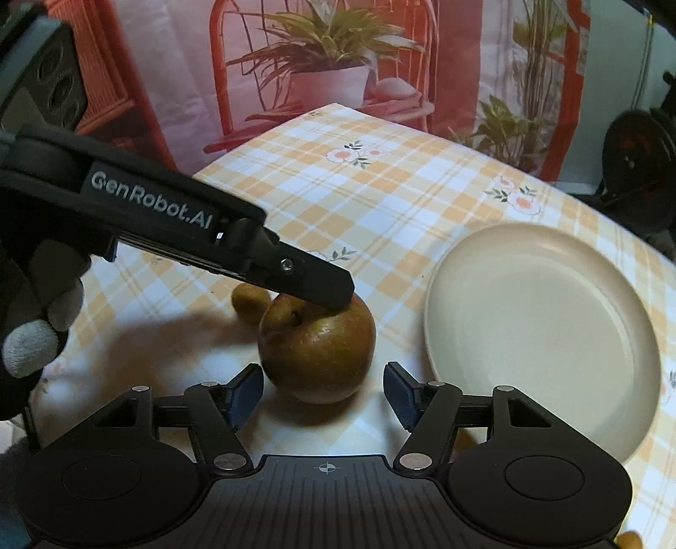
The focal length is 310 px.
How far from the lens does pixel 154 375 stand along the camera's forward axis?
20.4 centimetres

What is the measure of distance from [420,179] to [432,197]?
0.03 m

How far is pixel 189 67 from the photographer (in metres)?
0.39

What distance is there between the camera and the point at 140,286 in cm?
26.0

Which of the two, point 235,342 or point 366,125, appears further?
point 366,125

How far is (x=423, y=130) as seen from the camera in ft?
1.92

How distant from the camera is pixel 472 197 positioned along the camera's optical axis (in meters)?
0.28

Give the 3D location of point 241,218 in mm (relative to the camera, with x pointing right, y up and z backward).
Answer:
(-22, 21, -81)

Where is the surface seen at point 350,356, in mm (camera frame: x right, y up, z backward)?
(11, -25, -126)

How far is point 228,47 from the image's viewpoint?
0.38 m

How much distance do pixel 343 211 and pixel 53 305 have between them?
0.24 m

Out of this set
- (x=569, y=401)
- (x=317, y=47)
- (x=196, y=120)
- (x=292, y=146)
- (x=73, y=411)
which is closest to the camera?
(x=569, y=401)

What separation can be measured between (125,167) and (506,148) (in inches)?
33.26

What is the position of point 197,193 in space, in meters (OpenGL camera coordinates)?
(-0.031, 0.025, -0.072)

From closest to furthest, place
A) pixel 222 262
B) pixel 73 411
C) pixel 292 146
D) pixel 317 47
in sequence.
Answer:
1. pixel 222 262
2. pixel 73 411
3. pixel 292 146
4. pixel 317 47

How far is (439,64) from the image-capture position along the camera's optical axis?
468 mm

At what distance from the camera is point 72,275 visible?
9.5cm

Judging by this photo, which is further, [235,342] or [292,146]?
[292,146]

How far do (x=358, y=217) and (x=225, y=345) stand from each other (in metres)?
0.16

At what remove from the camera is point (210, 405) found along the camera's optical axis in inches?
3.23

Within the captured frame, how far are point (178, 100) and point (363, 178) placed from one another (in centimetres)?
38.0

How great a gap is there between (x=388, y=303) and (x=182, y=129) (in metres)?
0.50

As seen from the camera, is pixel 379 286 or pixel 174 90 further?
pixel 174 90
